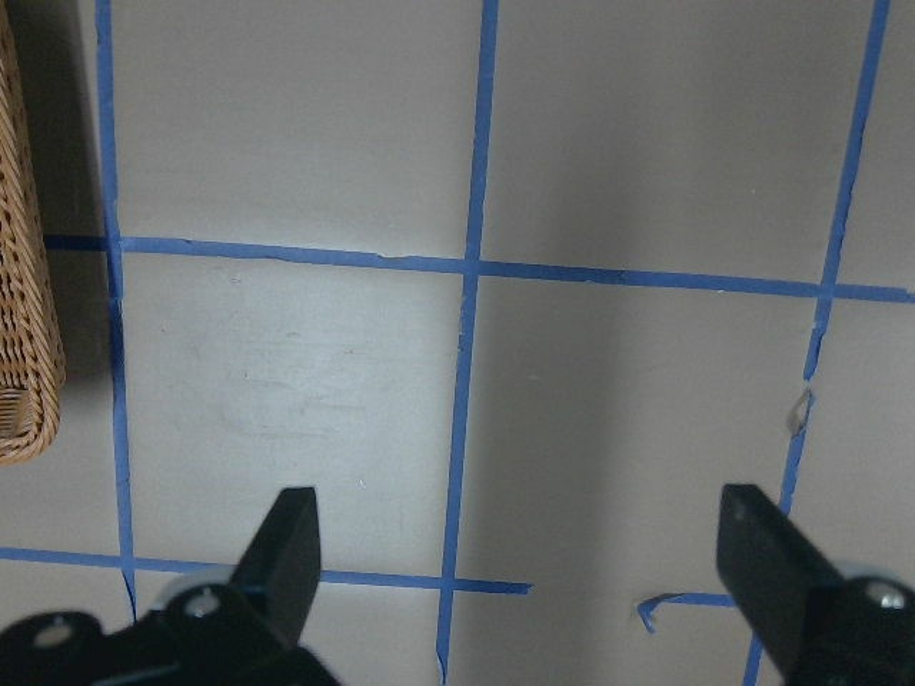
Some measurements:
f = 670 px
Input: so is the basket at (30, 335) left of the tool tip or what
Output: yep
